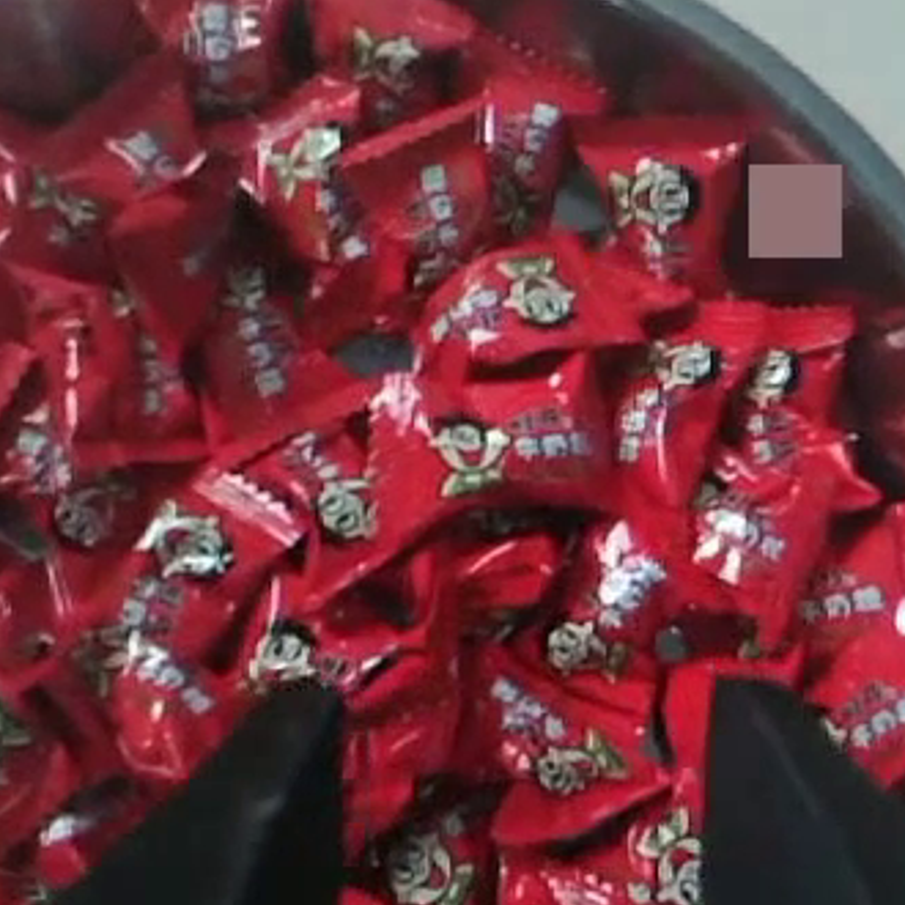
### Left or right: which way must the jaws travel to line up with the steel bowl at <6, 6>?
Left.

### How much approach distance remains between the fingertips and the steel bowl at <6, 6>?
0.137 metres.

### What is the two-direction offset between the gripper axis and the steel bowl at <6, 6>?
0.086 metres left; 0.056 metres up.

